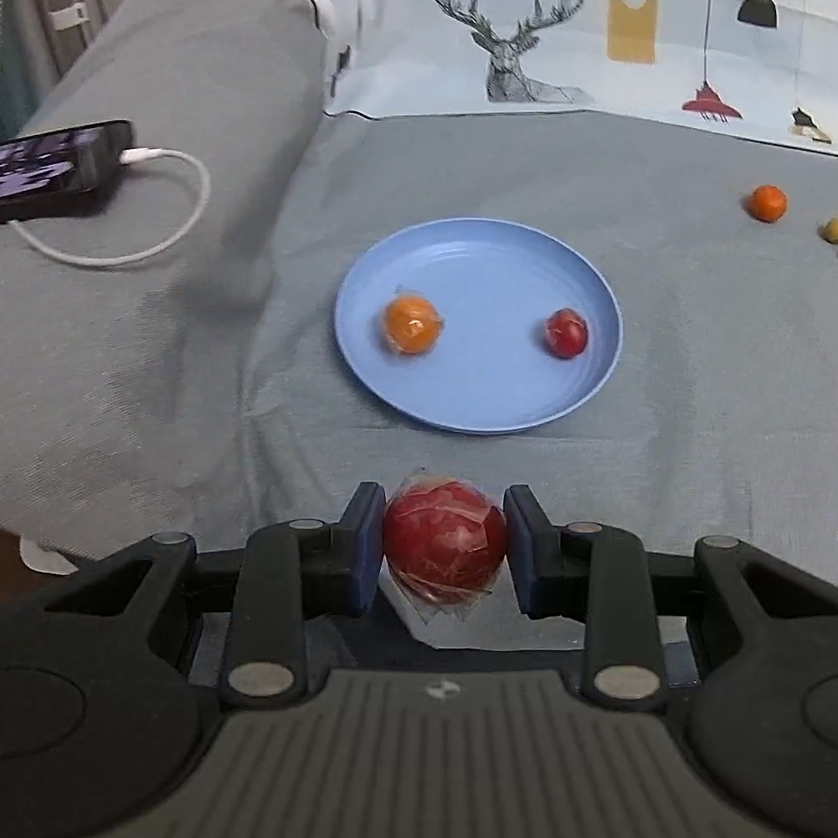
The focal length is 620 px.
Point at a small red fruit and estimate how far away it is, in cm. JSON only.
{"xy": [565, 332], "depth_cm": 41.9}
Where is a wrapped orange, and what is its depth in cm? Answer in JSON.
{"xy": [413, 323], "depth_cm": 40.4}
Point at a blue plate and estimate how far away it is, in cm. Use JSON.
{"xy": [478, 413], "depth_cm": 39.8}
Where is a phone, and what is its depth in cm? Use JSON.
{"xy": [22, 178], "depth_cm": 28.1}
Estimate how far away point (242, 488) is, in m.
0.321
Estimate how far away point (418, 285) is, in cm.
46.3
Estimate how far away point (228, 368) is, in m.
0.362
